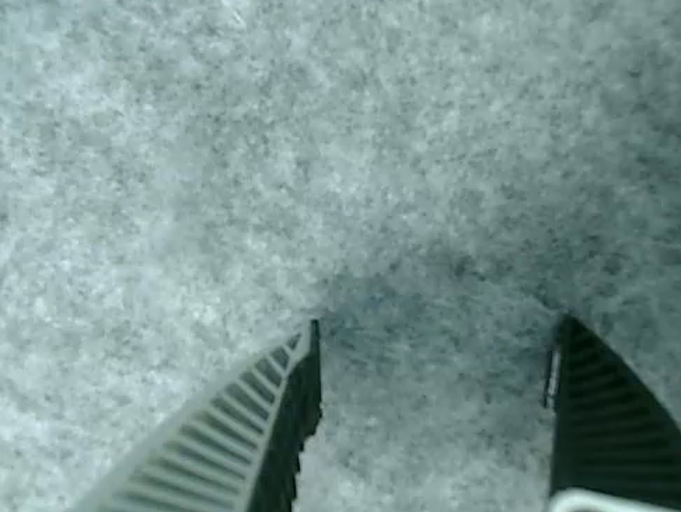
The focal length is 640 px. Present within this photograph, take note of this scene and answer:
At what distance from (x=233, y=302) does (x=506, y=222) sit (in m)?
0.05

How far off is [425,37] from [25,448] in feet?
0.38

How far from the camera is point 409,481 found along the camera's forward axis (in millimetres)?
134

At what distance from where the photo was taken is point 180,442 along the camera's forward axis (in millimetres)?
88

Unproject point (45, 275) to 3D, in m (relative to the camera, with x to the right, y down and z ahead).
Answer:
(-0.057, 0.004, 0.127)

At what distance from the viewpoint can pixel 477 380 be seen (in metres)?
0.12

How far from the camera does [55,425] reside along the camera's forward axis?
137 millimetres

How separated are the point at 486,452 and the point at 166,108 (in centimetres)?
9.1

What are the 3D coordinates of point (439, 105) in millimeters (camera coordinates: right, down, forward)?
(17, -26, 109)

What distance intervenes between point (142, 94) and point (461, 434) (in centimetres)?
8.9

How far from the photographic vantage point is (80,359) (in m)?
0.13

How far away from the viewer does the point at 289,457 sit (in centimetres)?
9.7

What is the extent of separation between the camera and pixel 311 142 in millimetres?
114

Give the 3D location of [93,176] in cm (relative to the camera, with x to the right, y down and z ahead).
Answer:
(-4.6, -1.5, 12.0)

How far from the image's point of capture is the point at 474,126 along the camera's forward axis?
11.0 centimetres

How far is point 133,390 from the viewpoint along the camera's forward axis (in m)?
0.13

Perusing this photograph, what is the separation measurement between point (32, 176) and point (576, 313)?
0.344ft

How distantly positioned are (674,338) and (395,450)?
0.191 ft
